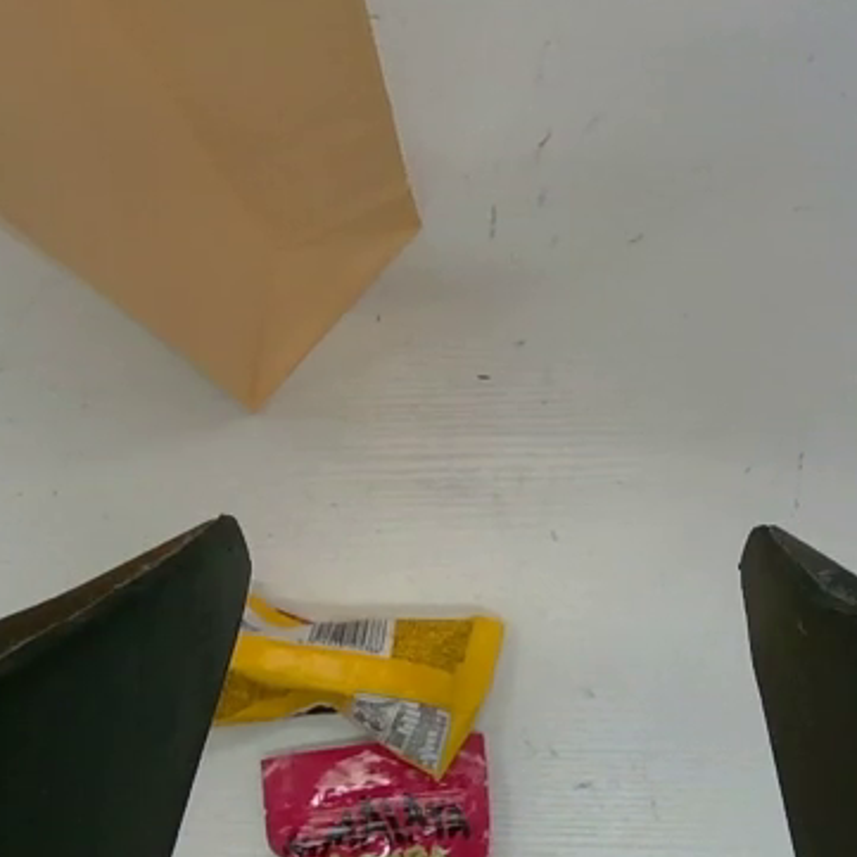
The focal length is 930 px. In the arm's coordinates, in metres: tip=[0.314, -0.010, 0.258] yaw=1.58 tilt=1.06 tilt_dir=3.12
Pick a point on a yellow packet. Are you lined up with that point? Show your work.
Yellow packet: at (414, 677)
Going straight down, the gripper lands at: (482, 580)
Error right in the picture ≈ -0.025 m
Error up in the picture ≈ -0.038 m
Picture right, in the arm's axes = (cos(yaw), sin(yaw)) = (cos(1.58), sin(1.58)) = (-0.009, 1.000)
Picture up, in the arm's axes = (-sin(yaw), cos(yaw)) = (-1.000, -0.009)
Move = error right * picture right + error up * picture up = -0.025 * (-0.009, 1.000) + (-0.038) * (-1.000, -0.009) = (0.038, -0.025) m
Target = tip + move = (0.314, -0.010) + (0.038, -0.025) = (0.352, -0.035) m
Distance to move = sqrt(0.038^2 + (-0.025)^2) = 0.045 m
Lined up (within 0.02 m)? 0.045 >= 0.02, so no
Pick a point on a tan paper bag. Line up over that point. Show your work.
Tan paper bag: at (117, 46)
Going straight down, the gripper lands at: (482, 580)
Error right in the picture ≈ -0.083 m
Error up in the picture ≈ 0.109 m
Picture right, in the arm's axes = (cos(yaw), sin(yaw)) = (cos(1.58), sin(1.58)) = (-0.009, 1.000)
Picture up, in the arm's axes = (-sin(yaw), cos(yaw)) = (-1.000, -0.009)
Move = error right * picture right + error up * picture up = -0.083 * (-0.009, 1.000) + 0.109 * (-1.000, -0.009) = (-0.108, -0.084) m
Target = tip + move = (0.314, -0.010) + (-0.108, -0.084) = (0.206, -0.094) m
Distance to move = sqrt((-0.108)^2 + (-0.084)^2) = 0.137 m
Already lined up (within 0.02 m)? 0.137 >= 0.02, so no
